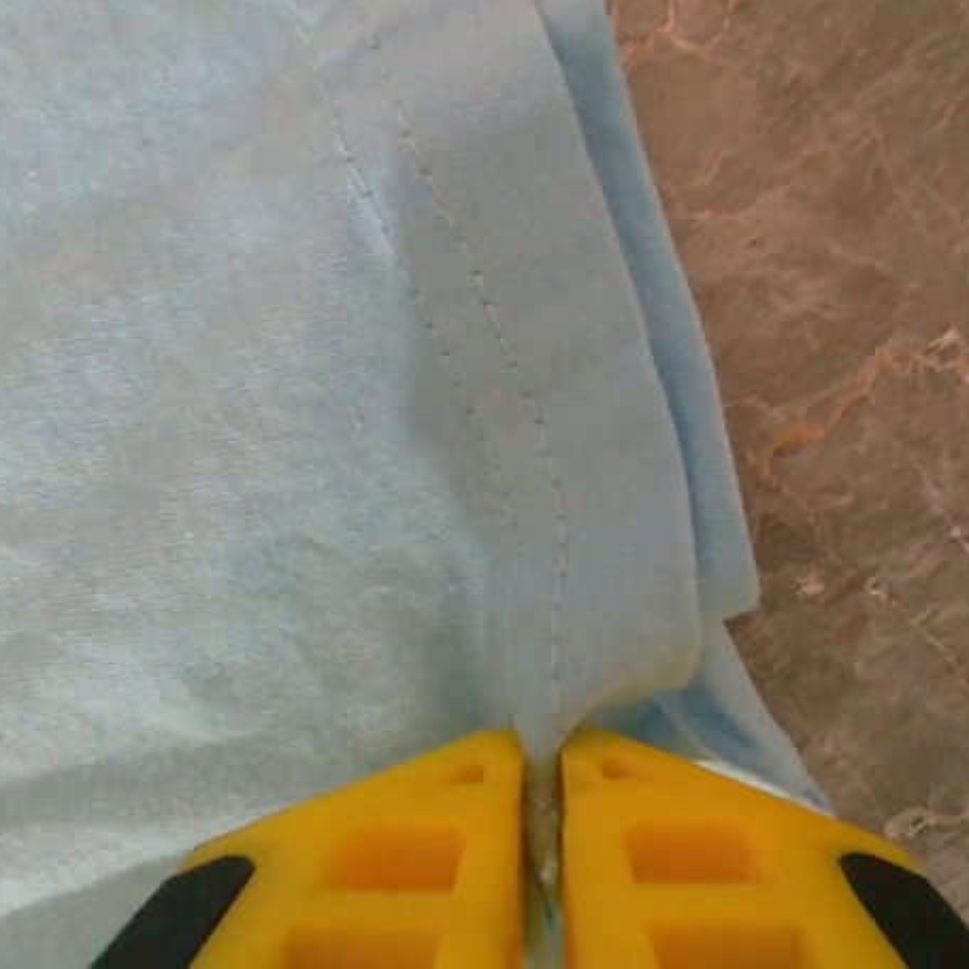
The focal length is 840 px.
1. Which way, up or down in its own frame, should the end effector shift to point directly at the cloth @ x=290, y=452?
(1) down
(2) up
2
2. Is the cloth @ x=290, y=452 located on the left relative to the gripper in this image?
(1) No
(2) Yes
2
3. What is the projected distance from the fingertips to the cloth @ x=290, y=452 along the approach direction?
1.2 cm
